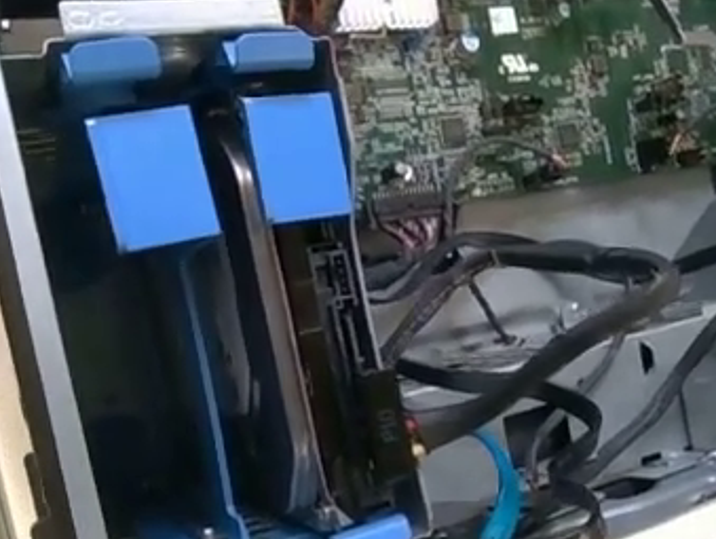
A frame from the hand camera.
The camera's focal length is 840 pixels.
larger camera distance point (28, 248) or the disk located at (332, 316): The disk located at (332, 316)
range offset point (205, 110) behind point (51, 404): 1.6 inches
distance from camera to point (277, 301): 7.0 inches
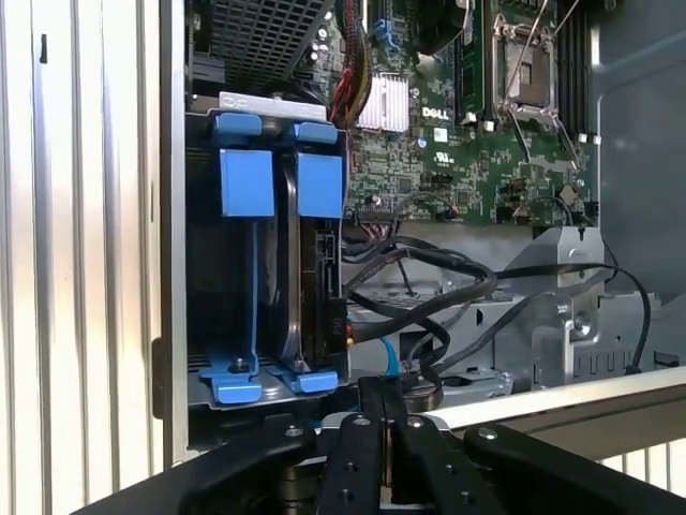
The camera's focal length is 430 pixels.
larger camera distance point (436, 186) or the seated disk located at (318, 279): Point (436, 186)
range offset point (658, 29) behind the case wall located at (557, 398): 6.6 inches
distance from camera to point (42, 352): 11.0 inches
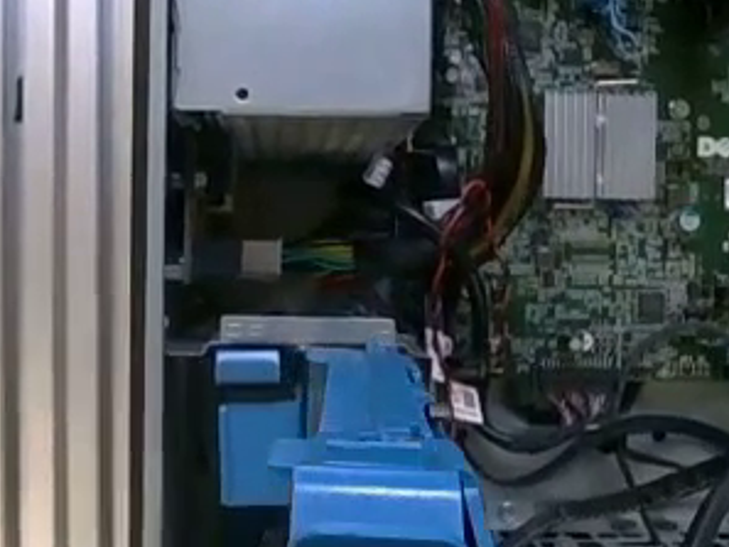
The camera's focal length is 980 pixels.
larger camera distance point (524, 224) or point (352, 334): Point (524, 224)
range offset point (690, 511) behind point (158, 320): 6.8 inches
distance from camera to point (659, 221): 15.4 inches
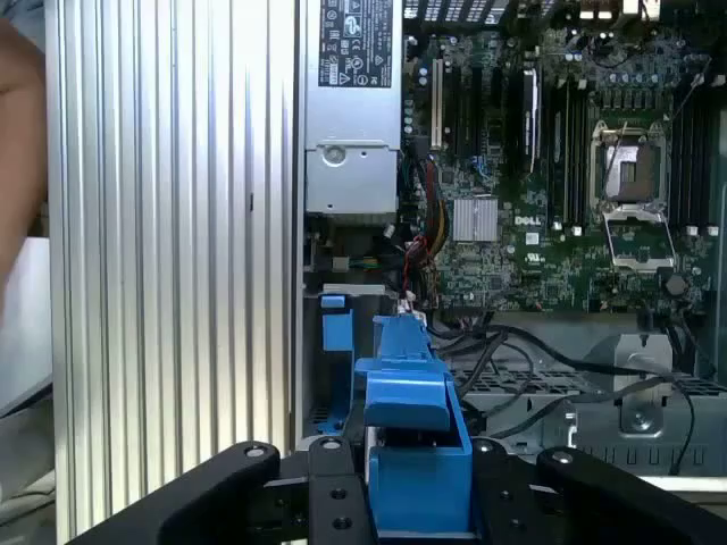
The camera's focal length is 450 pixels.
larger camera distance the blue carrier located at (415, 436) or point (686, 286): Point (686, 286)
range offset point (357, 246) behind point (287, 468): 13.4 inches
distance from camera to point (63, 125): 18.9 inches
